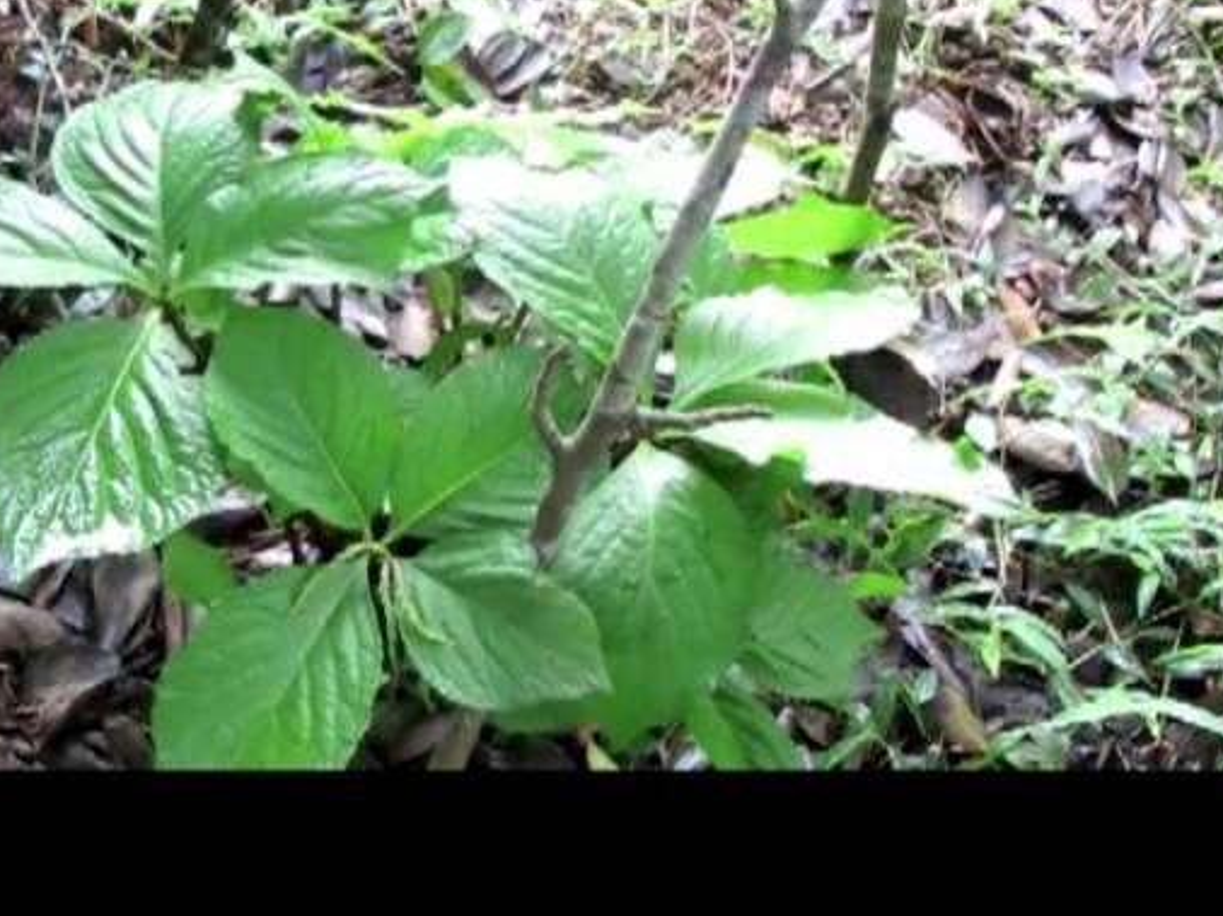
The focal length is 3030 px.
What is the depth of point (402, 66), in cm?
188.8
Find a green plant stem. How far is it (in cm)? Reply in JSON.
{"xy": [694, 225], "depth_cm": 125.0}
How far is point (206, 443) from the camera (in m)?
1.326
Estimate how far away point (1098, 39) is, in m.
2.014
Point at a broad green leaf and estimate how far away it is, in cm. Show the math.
Pixel: (868, 458)
Endpoints: (694, 433), (1011, 487)
Span in pixels = sqrt((1011 - 694)**2 + (487 - 433)**2) = 322 px
Physical span ~ 13.8 cm
Depth = focal length * physical span / span in pixels = 3030 * 13.8 / 322 = 129.9 cm
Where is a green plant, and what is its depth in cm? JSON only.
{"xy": [441, 438], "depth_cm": 133.7}
